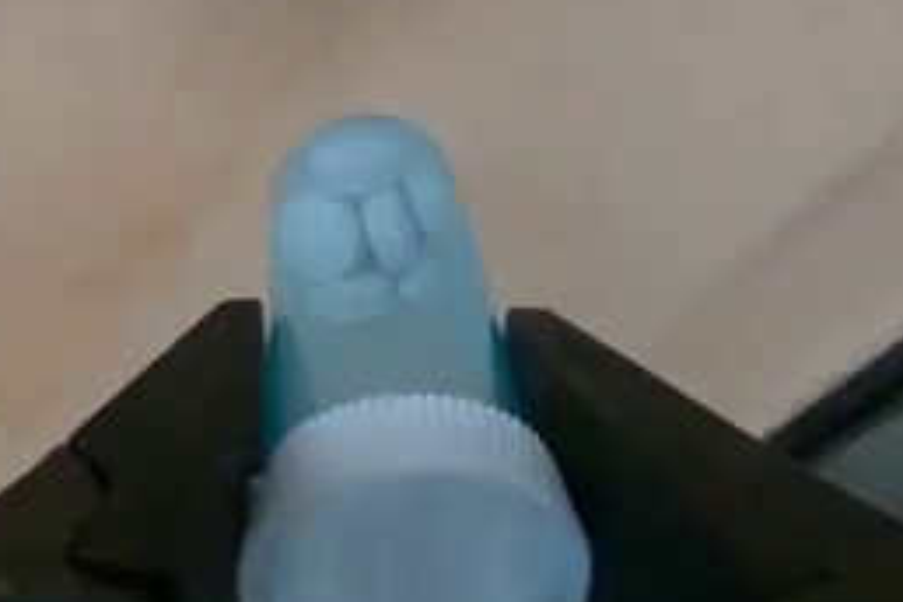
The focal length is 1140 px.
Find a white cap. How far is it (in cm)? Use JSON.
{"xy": [414, 551], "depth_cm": 7.7}
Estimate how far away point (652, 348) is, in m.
0.209
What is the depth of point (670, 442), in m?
0.077
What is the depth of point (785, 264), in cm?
19.6
